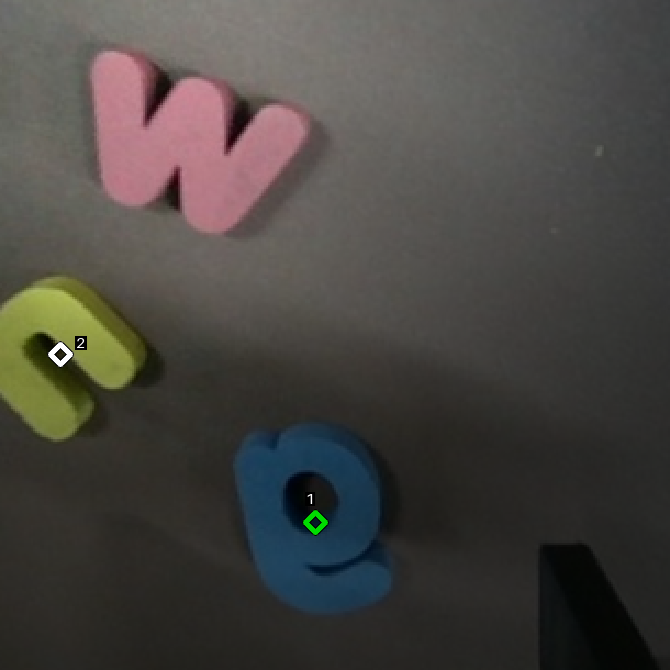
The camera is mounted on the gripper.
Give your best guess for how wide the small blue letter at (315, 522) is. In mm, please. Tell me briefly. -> 25mm, roughly.
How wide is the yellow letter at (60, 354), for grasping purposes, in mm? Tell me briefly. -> About 25mm.
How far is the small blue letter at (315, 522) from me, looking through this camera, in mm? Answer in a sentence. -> I'd say 174mm.
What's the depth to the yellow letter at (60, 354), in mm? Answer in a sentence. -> It's 178mm away.
